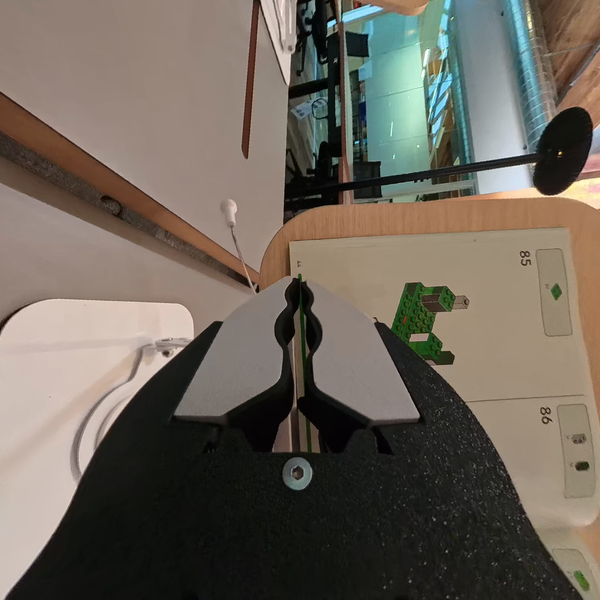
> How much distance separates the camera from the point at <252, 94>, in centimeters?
That's 39.1 cm.
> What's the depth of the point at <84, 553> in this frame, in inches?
Close to 1.6 in.
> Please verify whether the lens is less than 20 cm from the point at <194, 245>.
no
